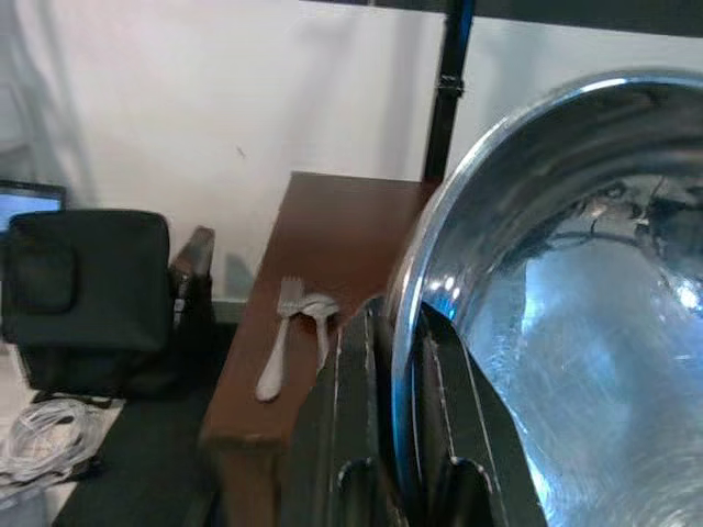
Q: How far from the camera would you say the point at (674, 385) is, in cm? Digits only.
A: 13.2
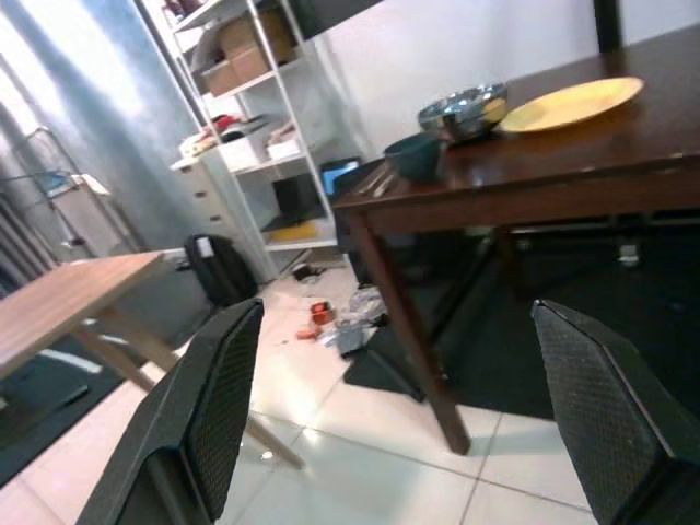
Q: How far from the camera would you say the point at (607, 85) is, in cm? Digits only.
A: 68.9
